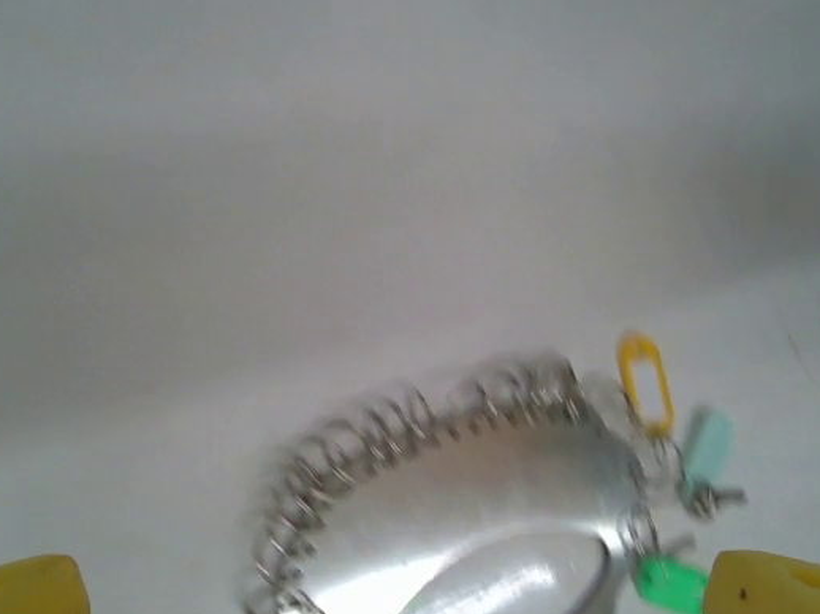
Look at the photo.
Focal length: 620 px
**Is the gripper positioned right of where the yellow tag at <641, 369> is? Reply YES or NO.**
NO

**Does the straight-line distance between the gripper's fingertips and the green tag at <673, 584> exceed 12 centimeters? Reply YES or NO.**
YES

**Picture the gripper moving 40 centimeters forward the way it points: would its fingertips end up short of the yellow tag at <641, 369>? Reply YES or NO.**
NO

